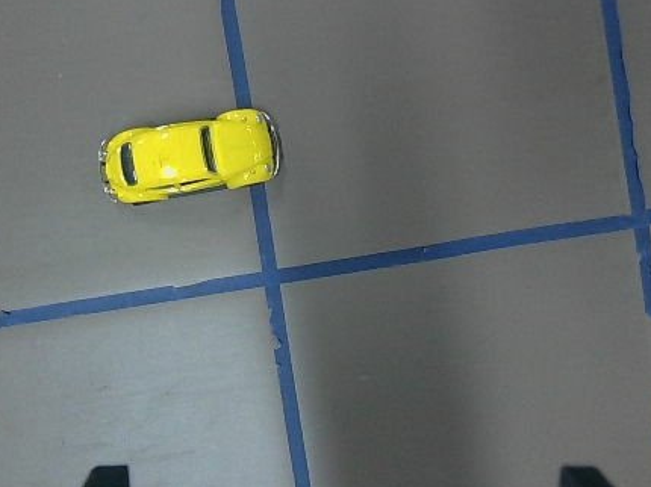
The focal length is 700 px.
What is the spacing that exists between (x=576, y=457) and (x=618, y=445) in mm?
29

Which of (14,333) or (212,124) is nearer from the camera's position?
(212,124)

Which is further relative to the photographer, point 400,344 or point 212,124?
point 400,344

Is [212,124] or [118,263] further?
[118,263]

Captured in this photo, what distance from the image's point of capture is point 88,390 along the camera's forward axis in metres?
0.46

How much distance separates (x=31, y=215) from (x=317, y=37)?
22.0 cm

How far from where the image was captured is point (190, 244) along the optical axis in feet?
1.49

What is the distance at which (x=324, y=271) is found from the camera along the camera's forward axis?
458 millimetres

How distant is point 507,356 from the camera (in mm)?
466

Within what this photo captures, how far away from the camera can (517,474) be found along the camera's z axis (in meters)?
0.47

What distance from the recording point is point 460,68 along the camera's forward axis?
456 mm

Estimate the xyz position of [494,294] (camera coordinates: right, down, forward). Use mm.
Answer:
(109, 33, 463)

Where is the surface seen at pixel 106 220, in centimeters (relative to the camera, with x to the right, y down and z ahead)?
(-14.3, -1.5, 45.2)

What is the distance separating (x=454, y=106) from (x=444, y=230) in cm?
8.1

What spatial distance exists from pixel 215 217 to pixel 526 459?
0.26 m

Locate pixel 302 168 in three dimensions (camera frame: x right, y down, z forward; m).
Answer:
(-0.015, -0.049, 0.456)

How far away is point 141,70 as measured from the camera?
44.8 cm

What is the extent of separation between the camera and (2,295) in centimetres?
45.0

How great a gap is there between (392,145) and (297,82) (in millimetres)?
75

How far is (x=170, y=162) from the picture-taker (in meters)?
0.42

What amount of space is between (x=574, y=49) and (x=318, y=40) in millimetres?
165
